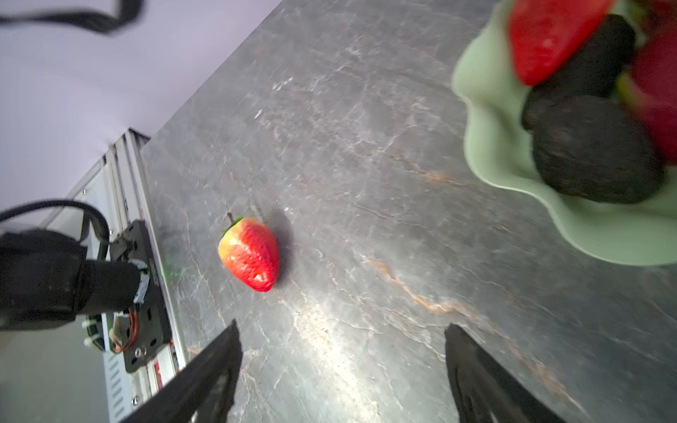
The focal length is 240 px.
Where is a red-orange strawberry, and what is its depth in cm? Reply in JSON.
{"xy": [248, 245], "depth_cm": 24.0}
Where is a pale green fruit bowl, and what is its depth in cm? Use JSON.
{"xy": [485, 72], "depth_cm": 20.0}
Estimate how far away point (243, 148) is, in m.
0.352
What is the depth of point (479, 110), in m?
0.179
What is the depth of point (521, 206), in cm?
20.3
